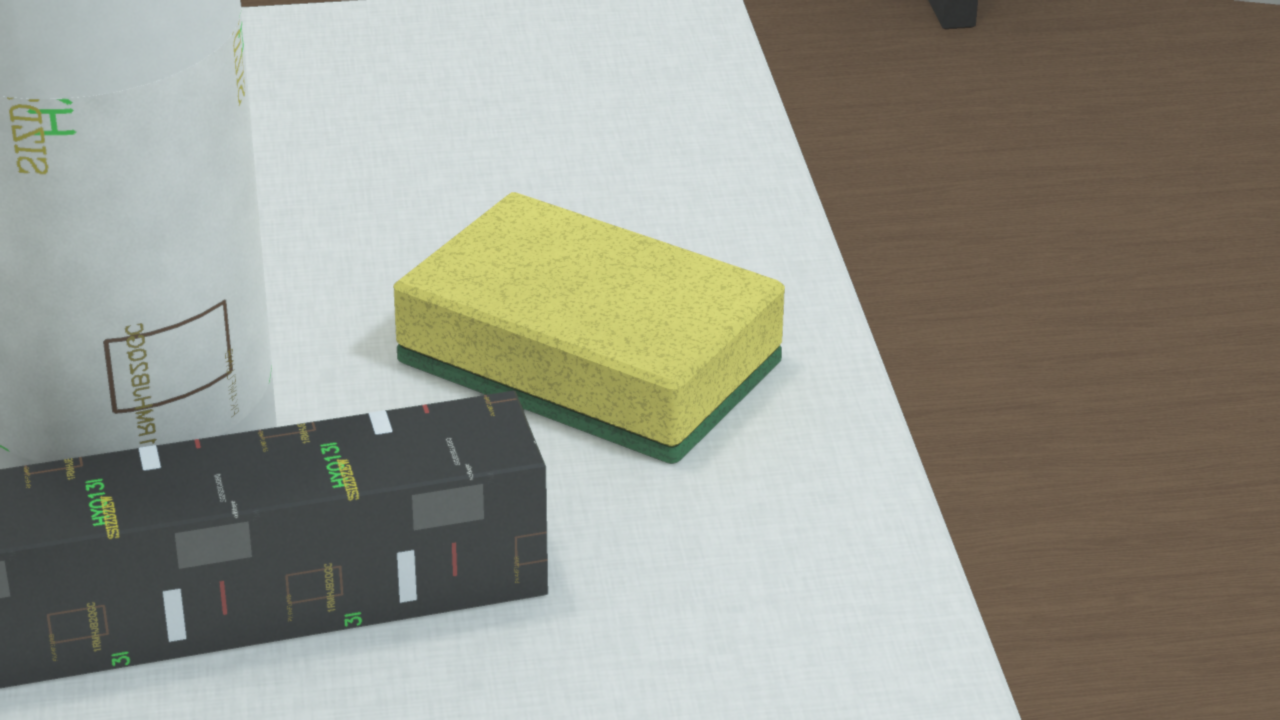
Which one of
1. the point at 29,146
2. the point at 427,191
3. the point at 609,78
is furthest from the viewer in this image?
the point at 609,78

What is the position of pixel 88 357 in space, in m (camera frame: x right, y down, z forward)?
(-0.147, -0.001, 0.709)

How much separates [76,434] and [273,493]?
2.32 inches

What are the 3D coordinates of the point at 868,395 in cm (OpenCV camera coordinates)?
(7.1, 1.1, 82.9)

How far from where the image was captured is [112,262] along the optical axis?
27.31 inches

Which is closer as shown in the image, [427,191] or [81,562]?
[81,562]

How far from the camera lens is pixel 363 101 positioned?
0.979 m

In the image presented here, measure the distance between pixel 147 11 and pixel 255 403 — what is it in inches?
5.36

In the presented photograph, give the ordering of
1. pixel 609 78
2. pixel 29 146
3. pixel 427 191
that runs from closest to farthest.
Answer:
pixel 29 146
pixel 427 191
pixel 609 78

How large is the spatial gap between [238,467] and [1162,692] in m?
1.405

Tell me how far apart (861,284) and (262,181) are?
1576 mm

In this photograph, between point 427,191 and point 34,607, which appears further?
point 427,191

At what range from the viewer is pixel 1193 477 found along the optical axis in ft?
7.327

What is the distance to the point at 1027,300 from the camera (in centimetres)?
245.2

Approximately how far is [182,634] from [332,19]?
1.226 ft

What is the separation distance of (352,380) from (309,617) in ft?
0.402

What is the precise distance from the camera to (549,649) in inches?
28.74

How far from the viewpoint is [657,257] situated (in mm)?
838

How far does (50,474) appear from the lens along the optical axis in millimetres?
716

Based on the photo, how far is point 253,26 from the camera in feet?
3.369

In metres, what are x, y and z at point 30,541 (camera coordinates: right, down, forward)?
(-0.158, 0.047, 0.693)

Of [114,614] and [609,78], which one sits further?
[609,78]

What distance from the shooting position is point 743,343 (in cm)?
81.3
